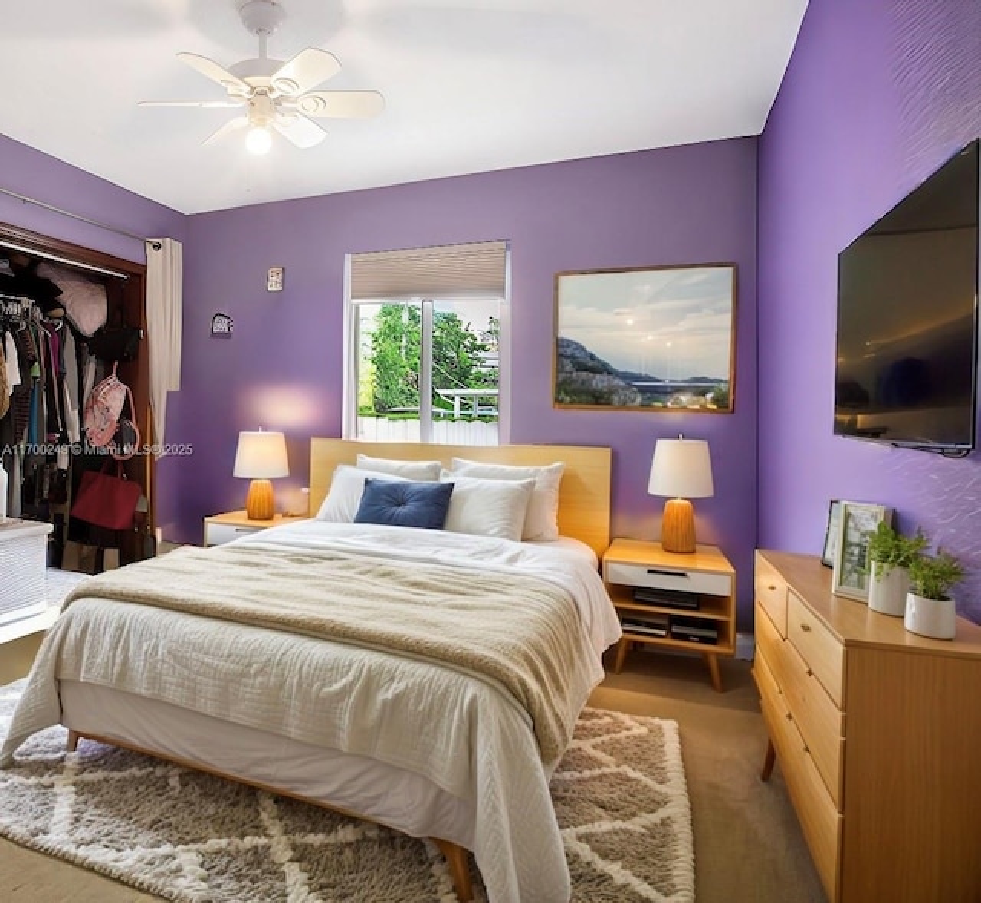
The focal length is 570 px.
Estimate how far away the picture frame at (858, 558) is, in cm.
145.7
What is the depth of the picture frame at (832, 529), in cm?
173.9
